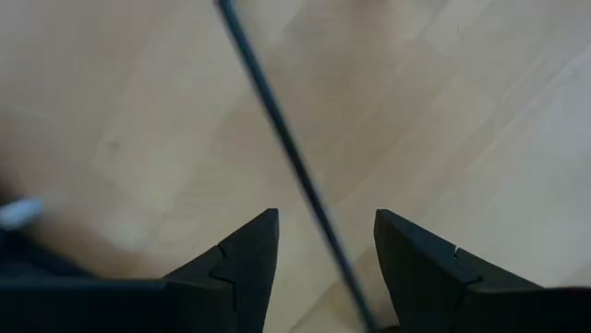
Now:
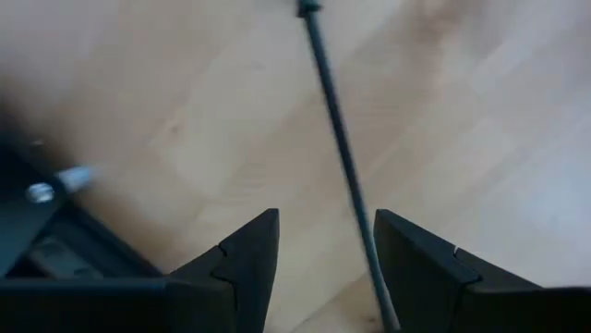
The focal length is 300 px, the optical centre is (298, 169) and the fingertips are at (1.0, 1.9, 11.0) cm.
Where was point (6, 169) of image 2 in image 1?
out of view
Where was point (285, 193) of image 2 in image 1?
[242, 200]
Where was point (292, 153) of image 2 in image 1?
[240, 155]
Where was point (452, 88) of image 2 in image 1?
[411, 47]
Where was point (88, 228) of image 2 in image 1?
[44, 264]
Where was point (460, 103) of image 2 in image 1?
[422, 64]
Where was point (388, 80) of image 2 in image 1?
[332, 53]
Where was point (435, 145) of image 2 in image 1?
[401, 121]
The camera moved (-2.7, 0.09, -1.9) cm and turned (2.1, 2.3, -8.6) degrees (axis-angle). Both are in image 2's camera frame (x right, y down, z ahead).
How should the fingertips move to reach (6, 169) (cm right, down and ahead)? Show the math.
Same point in image 1: out of view, so can't triangulate
Depth ≈ 14.7 cm
Right of the camera ≈ -14.5 cm
Down from the camera ≈ 0.0 cm
Offset = (right, down, depth) - fingertips = (-14.5, 0.0, 14.7) - (1.0, 1.9, 11.0) = (-15.5, -1.9, 3.7) cm
Would closing now pinch that exact spot? no
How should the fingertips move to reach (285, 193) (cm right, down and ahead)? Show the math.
Same point in image 1: (242, 200)
Lens distortion: small
Without the rotation = (242, 200) rotated by (-2.1, -2.3, 8.6) degrees = (224, 202)
Parallax in x = 224 - 285 = -61 px
Pixels from centre = 224 - 298 = -74 px
Depth = (focal length × move right - pixels from centre × move ahead) / parallax = (300 × (-2.7) - (-74) × (-1.9)) / (-61) = (-810 - 140.6) / (-61) = -950.6 / (-61) = 15.6 cm
Right of the camera = (x - centre x) × depth / focal length = (285 - 298) × 15.6 / 300 = -0.7 cm
Down from the camera = (y - centre y) × depth / focal length = (193 - 169) × 15.6 / 300 = 1.2 cm
Offset = (right, down, depth) - fingertips = (-0.7, 1.2, 15.6) - (1.0, 1.9, 11.0) = (-1.7, -0.7, 4.6) cm
Would closing now pinch that exact spot? no
